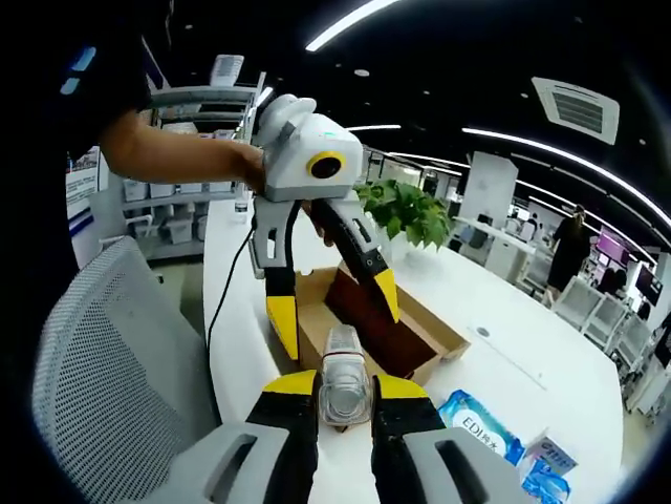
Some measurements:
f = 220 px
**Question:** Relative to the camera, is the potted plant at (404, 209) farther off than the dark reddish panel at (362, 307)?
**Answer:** Yes.

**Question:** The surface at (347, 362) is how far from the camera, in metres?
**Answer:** Approximately 0.12 metres.

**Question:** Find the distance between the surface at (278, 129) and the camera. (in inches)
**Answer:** Approximately 5 inches.

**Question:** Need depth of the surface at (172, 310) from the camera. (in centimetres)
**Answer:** Approximately 25 centimetres.

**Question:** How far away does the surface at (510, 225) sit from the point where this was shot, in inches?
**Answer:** Approximately 171 inches.

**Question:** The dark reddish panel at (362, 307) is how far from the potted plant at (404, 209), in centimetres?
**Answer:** Approximately 42 centimetres.

